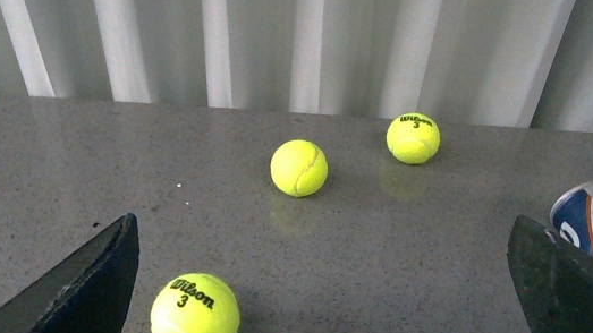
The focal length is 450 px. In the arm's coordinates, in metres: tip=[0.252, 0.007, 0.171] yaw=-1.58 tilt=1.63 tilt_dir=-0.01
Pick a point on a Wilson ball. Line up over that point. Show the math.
Wilson ball: pixel (194, 316)
Where the gripper would land: below the picture
Offset right in the picture ≈ -0.063 m
Offset up in the picture ≈ 0.150 m
Picture right, in the arm's axes = (cos(yaw), sin(yaw)) = (cos(-1.58), sin(-1.58)) = (-0.009, -1.000)
Picture up, in the arm's axes = (-sin(yaw), cos(yaw)) = (1.000, -0.009)
Move = offset right × picture right + offset up × picture up = -0.063 × (-0.009, -1.000) + 0.150 × (1.000, -0.009) = (0.151, 0.062) m
New position = tip + move = (0.252, 0.007) + (0.151, 0.062) = (0.403, 0.069) m
Distance to move = √(0.151² + 0.062²) = 0.163 m
Lined up before moving (within 0.02 m)? 0.163 ≥ 0.02, so no
